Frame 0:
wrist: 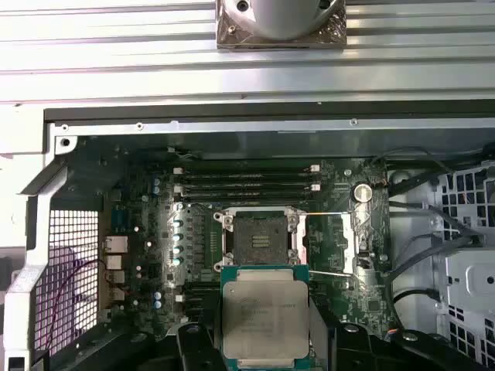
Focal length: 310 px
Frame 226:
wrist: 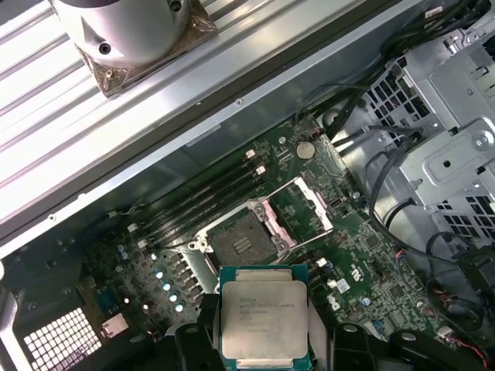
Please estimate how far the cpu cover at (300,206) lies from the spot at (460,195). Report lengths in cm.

15.3

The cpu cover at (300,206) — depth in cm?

33.6

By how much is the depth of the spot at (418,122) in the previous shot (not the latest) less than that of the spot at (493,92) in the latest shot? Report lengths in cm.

6.3

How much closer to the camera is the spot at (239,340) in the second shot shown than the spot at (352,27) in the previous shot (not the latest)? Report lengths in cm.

22.7

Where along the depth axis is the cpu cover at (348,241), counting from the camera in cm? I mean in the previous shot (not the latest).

33.6

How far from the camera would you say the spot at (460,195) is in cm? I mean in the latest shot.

29.0

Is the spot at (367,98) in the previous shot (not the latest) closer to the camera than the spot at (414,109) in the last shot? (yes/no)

No.

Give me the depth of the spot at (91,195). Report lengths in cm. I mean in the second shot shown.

19.2

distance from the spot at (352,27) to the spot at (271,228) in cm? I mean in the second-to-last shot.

26.9

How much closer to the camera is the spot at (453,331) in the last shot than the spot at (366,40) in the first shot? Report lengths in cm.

5.5

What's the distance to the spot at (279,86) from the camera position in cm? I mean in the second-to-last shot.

37.3

